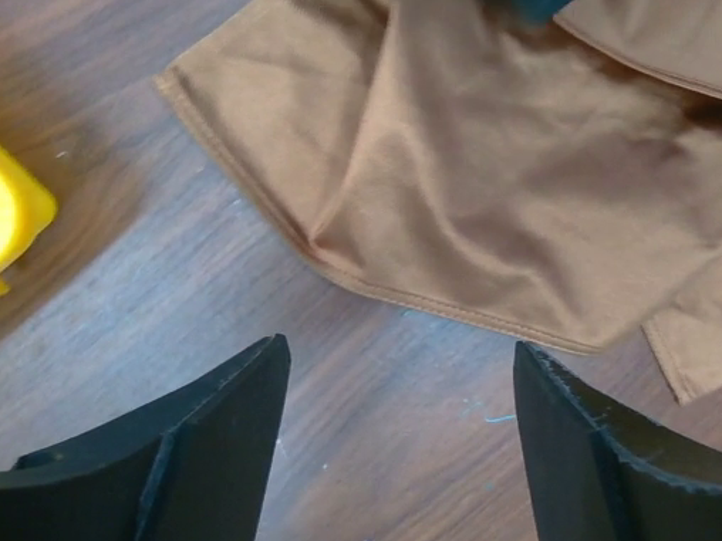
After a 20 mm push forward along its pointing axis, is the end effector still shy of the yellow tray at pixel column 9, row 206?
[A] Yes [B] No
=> A
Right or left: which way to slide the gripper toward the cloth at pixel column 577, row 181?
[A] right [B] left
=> A
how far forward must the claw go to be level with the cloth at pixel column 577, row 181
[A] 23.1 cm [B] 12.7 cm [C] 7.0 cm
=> B
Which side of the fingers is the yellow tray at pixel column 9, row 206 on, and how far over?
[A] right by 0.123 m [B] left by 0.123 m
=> B
